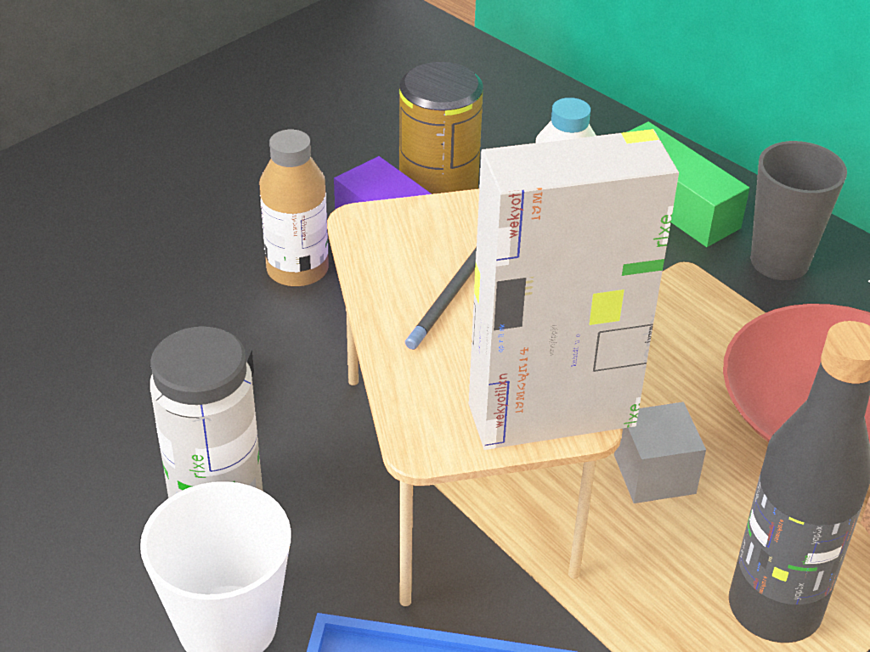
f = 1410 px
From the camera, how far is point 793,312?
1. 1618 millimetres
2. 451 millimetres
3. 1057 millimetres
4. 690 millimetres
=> 3
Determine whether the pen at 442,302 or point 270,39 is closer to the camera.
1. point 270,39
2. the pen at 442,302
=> 2
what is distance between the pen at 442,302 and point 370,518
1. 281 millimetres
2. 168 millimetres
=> 2
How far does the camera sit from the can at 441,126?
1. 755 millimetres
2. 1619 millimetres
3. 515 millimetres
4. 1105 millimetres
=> 4
